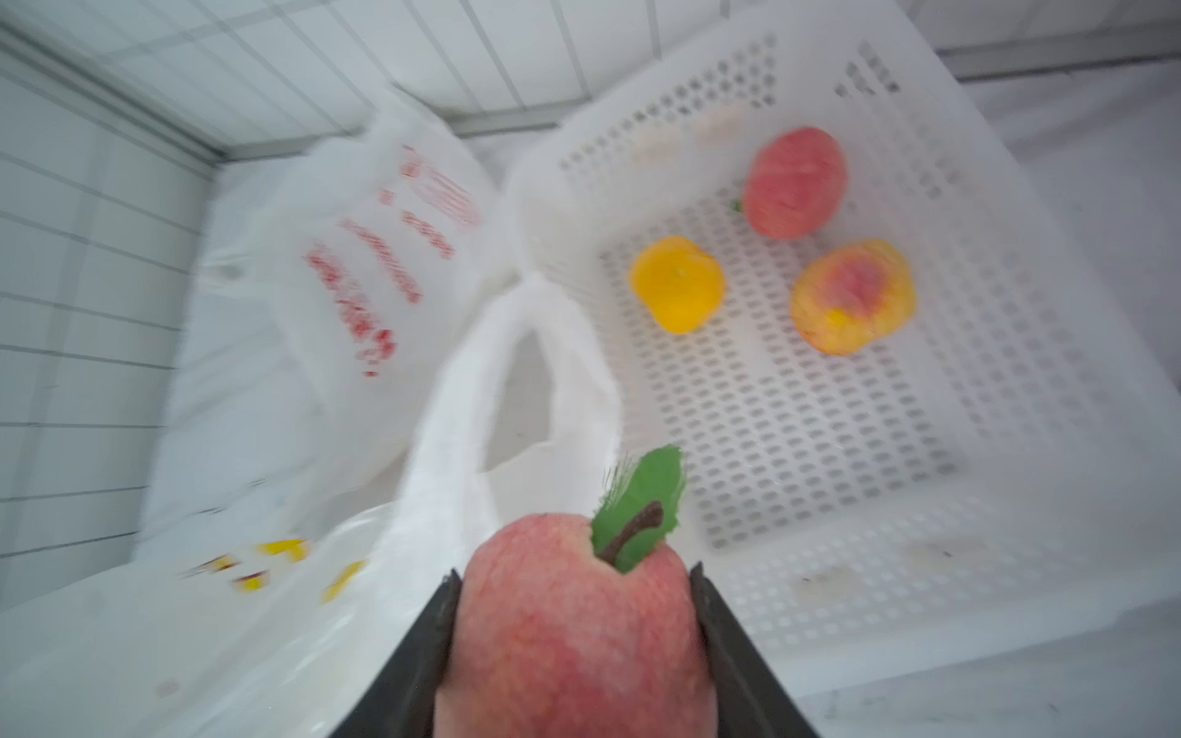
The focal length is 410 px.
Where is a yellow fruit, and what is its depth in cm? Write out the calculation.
Position in the image: (678, 280)
Edge pixels: (648, 247), (709, 318)
Size in the image = √((709 − 648)² + (318 − 247)²) = 94 px
True size ≈ 6.7 cm
Distance from the camera = focal length × true size / size in the image = 410 × 6.7 / 94 = 29.2 cm
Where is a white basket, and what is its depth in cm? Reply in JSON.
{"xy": [932, 500], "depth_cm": 27.5}
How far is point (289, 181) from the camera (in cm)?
50.3
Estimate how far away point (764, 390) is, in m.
0.327
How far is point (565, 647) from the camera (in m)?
0.071
